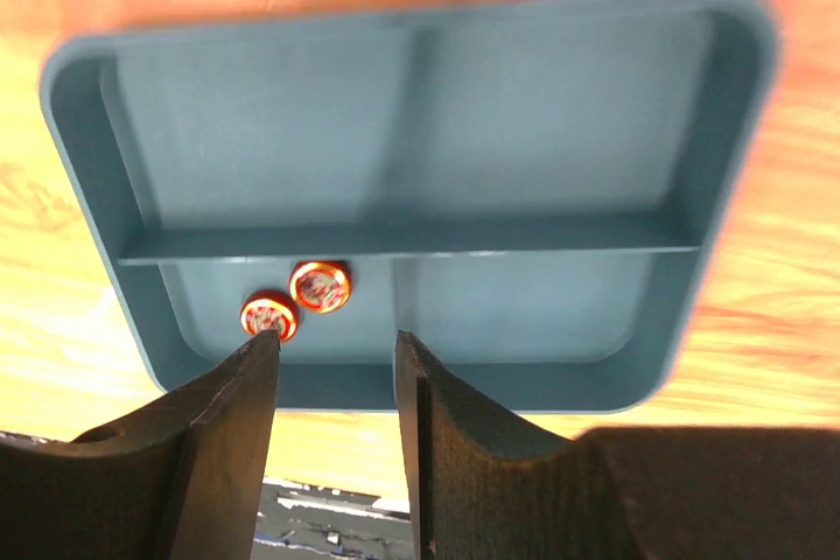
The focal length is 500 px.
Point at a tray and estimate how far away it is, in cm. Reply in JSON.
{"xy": [489, 151], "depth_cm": 18.0}
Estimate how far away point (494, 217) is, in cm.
19.4
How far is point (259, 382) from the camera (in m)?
0.115
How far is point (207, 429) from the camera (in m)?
0.077
